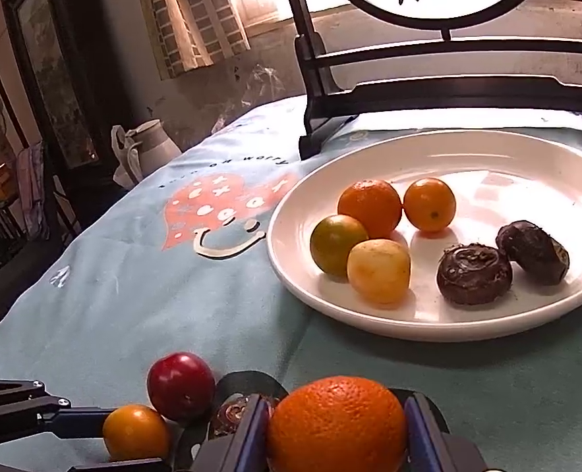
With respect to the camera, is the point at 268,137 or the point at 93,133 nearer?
the point at 268,137

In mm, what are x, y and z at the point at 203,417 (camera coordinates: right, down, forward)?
(-52, 101, 211)

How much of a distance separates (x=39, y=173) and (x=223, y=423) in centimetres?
195.2

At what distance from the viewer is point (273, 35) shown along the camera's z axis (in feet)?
3.767

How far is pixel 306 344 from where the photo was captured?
9.04 inches

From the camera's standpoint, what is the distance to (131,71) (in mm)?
1491

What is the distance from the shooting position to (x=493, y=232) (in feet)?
0.839

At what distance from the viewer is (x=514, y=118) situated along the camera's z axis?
1.427ft

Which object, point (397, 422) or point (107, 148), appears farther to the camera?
point (107, 148)

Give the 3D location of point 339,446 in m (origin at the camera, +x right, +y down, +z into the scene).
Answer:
(0.012, 0.056, 0.097)

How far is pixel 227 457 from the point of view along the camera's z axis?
0.081 metres

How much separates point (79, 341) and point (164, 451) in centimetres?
17.1

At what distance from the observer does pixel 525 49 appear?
35.3cm

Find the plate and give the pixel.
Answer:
[521, 309]

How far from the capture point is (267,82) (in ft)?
3.755

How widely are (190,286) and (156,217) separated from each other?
0.496 ft

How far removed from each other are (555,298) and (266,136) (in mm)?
484

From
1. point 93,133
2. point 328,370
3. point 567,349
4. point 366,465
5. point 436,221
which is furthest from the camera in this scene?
point 93,133
